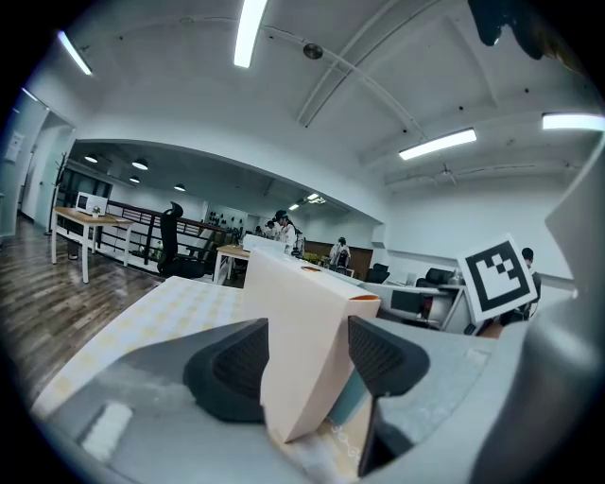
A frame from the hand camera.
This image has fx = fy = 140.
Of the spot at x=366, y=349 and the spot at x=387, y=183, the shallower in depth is the spot at x=366, y=349.
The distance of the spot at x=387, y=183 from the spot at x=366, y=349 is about 4.01 m.
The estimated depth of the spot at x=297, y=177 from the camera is 2.38 m.
